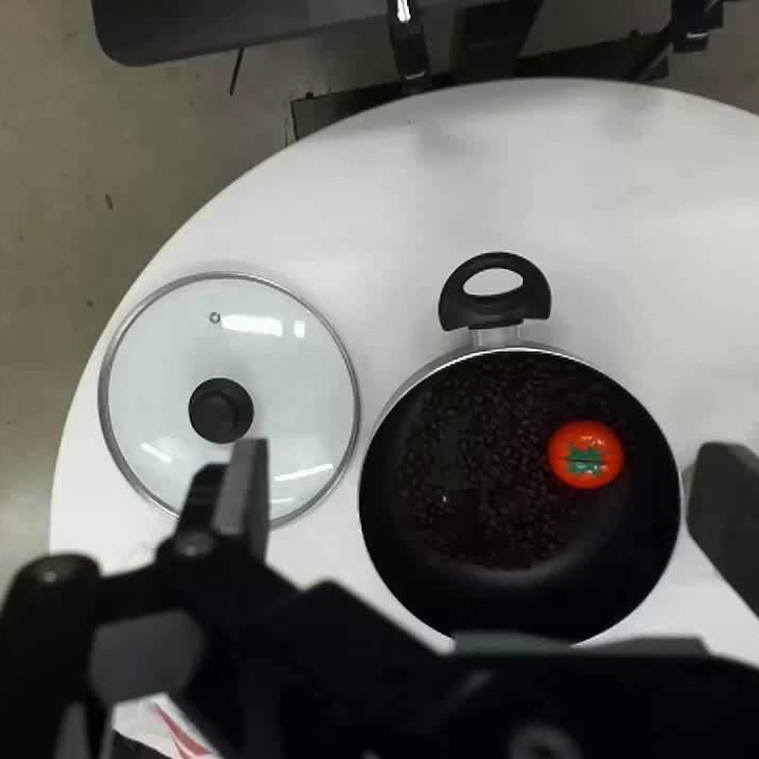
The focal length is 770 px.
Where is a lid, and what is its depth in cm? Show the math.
Location: (226, 367)
Edge pixels: (101, 381), (357, 410)
Span in the image = sqrt((357 - 101)**2 + (410 - 381)**2) = 258 px
Real span ~ 25.7 cm
Depth = focal length * real span / span in the image = 770 * 25.7 / 258 = 76.7 cm
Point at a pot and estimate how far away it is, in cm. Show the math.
Location: (516, 551)
Edge pixels: (376, 568), (617, 383)
Span in the image = sqrt((617 - 376)**2 + (568 - 383)**2) = 304 px
Real span ~ 25.4 cm
Depth = focal length * real span / span in the image = 770 * 25.4 / 304 = 64.3 cm
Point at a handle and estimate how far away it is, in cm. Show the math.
Location: (479, 312)
Edge pixels: (439, 295), (547, 283)
Span in the image = sqrt((547 - 439)**2 + (295 - 283)**2) = 109 px
Real span ~ 8.1 cm
Depth = focal length * real span / span in the image = 770 * 8.1 / 109 = 57.2 cm
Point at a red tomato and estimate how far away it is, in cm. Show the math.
Location: (586, 454)
Edge pixels: (548, 454), (623, 454)
Span in the image = 623 - 548 = 75 px
Real span ~ 6.2 cm
Depth = focal length * real span / span in the image = 770 * 6.2 / 75 = 63.7 cm
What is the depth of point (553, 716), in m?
0.08
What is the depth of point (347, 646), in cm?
8.7
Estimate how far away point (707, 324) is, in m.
0.66
